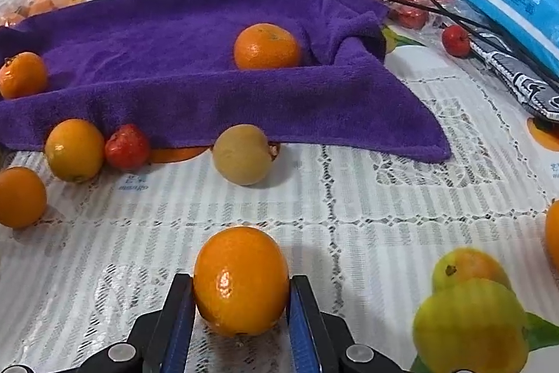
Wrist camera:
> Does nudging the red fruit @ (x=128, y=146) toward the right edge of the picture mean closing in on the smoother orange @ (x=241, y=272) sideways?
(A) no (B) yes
B
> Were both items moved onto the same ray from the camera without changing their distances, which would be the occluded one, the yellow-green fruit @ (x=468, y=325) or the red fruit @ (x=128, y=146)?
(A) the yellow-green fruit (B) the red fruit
B
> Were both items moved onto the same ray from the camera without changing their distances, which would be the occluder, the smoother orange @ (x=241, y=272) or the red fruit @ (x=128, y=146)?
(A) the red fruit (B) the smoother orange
B
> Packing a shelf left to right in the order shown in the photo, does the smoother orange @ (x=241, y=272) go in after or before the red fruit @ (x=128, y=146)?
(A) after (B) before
A
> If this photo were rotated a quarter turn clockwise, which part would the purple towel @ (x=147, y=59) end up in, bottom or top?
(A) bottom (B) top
B
